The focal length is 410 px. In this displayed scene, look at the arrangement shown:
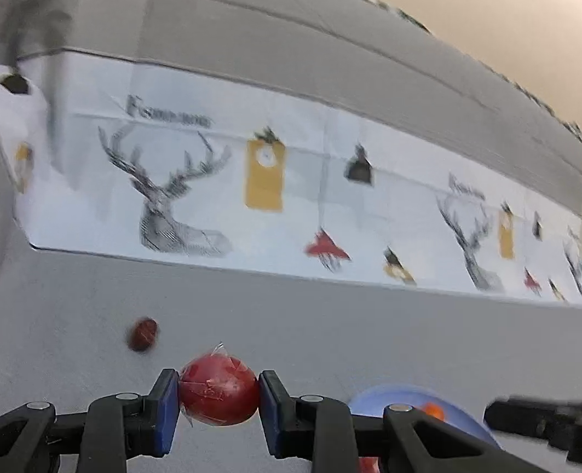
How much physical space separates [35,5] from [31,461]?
25.88 inches

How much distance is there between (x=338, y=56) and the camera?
664mm

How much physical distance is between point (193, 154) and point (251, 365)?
1.111ft

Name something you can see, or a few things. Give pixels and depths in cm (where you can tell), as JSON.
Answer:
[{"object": "grey sofa cover", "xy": [343, 332], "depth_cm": 47.6}, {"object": "small dark red fruit", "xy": [143, 334], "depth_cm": 32.9}, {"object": "pale blue plate", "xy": [461, 416]}]

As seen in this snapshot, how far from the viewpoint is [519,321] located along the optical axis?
0.703 m

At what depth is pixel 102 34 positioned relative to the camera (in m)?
0.487

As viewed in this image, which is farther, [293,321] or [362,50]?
[362,50]

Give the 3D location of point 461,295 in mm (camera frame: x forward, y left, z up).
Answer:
(702, -319, -101)

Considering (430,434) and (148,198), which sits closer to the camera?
(430,434)

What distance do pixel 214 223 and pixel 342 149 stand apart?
26.1 centimetres

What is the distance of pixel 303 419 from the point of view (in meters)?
0.103

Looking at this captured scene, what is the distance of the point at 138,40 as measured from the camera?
519 mm

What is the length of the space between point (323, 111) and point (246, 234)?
25.4 cm

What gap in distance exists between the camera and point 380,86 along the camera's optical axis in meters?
0.707

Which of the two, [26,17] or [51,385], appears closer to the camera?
[51,385]

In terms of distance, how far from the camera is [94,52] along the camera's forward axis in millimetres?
488

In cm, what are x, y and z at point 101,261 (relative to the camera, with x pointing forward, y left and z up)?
(42.6, 21.4, -2.6)

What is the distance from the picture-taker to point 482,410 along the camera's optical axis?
1.393ft
